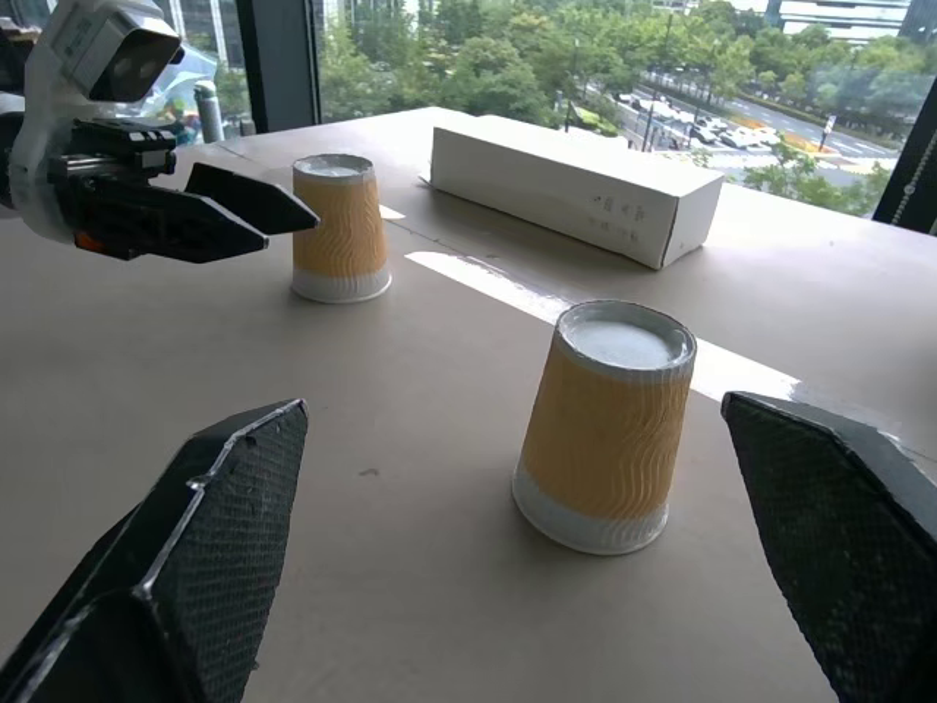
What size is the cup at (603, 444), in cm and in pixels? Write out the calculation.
True span: about 10.3 cm
Edge pixels: (577, 549), (638, 305)
Span in pixels = sqrt((638 - 577)^2 + (549 - 305)^2) = 252 px
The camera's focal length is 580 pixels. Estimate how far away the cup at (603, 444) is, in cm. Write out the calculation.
Distance from the camera = focal length * true span / span in pixels = 580 * 10.3 / 252 = 23.7 cm
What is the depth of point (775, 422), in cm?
8.5
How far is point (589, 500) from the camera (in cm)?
23.0
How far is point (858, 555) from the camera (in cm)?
6.8
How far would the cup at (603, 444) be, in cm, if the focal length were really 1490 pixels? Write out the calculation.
Distance from the camera = focal length * true span / span in pixels = 1490 * 10.3 / 252 = 60.9 cm
